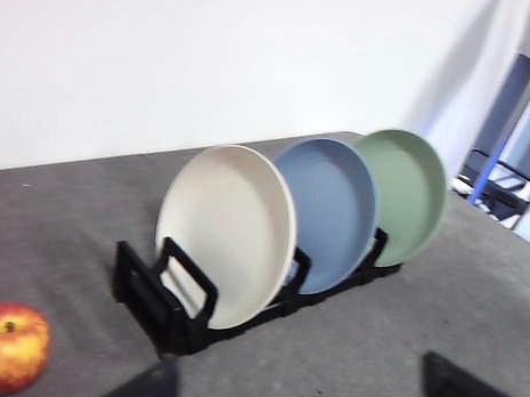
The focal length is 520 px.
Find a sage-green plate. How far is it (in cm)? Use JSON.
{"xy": [409, 192], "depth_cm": 74.2}
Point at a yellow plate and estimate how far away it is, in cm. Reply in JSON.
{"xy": [227, 234], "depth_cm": 59.1}
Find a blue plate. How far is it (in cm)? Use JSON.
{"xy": [329, 212], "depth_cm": 65.2}
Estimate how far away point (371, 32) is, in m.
1.03
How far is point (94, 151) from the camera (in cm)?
80.1
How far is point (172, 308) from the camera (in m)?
0.49
